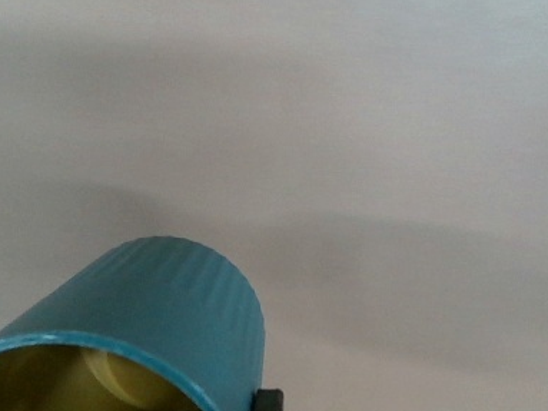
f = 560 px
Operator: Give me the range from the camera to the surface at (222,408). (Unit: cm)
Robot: 12.6 cm
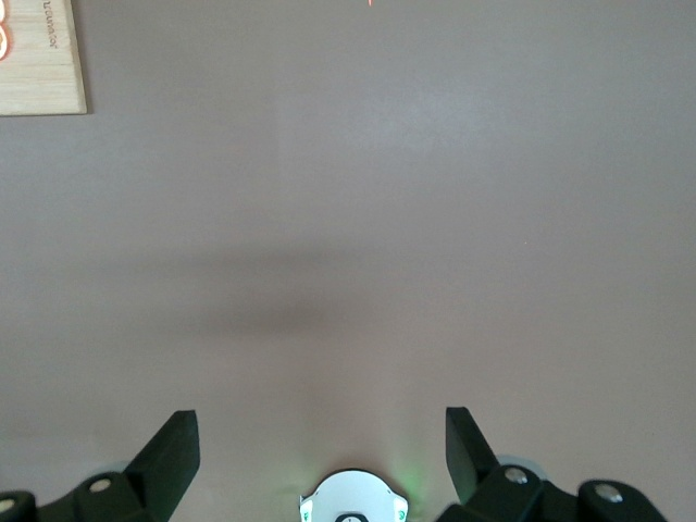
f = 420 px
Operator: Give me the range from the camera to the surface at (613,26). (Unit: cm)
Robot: 57.6 cm
